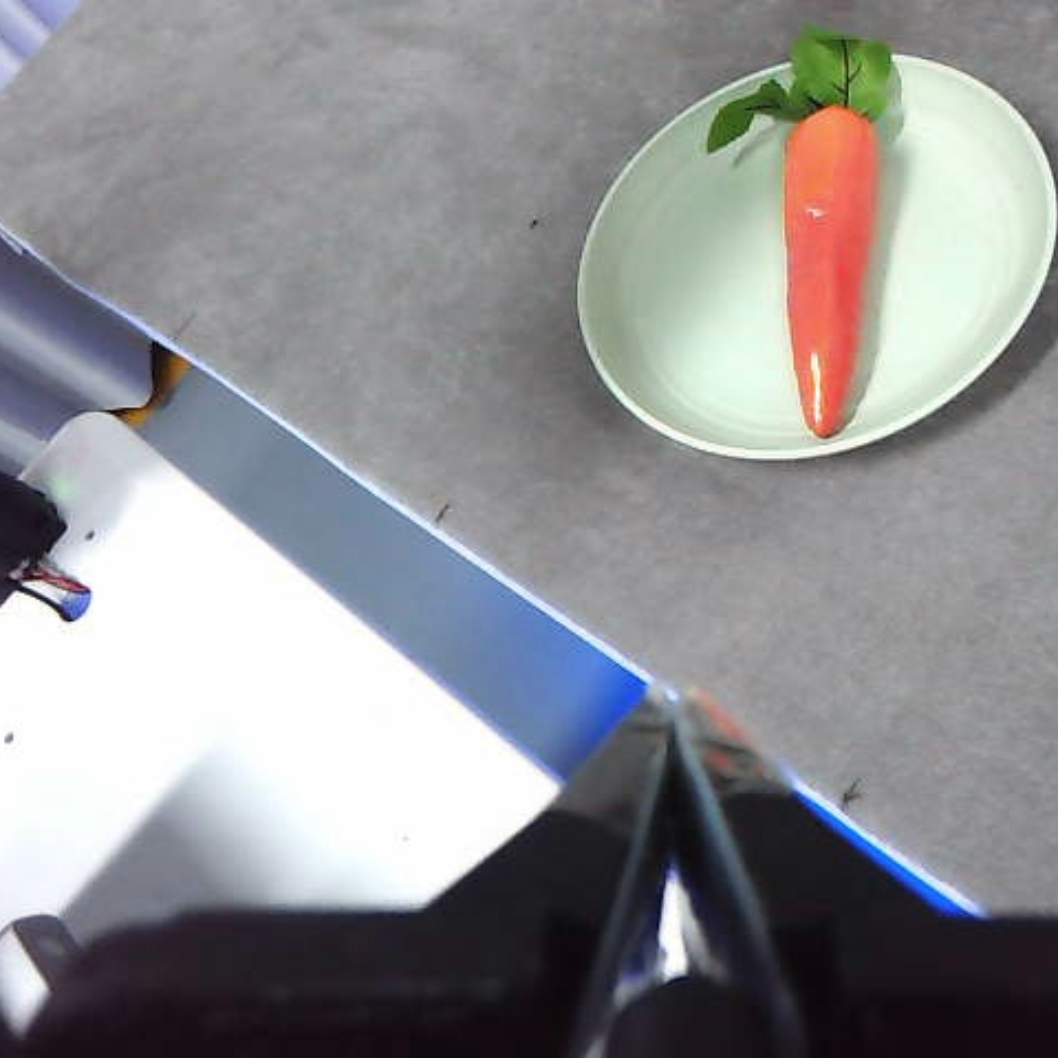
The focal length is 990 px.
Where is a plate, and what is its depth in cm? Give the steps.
Position in the image: (684, 325)
Endpoints: (578, 277), (1055, 241)
Size in pixels = √((1055 − 578)² + (277 − 241)²) = 478 px
True size ≈ 20.0 cm
Depth = focal length × true size / size in pixels = 990 × 20.0 / 478 = 41.4 cm
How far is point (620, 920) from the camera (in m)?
0.086
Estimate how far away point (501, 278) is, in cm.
48.8
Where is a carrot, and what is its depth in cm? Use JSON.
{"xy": [845, 87], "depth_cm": 42.7}
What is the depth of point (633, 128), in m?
0.498
